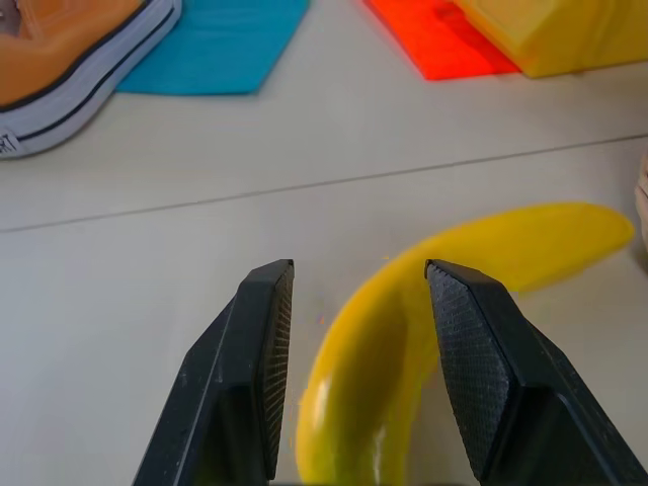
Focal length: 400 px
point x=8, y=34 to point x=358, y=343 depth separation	4.6in
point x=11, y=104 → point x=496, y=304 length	10.1in
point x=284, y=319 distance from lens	3.3in
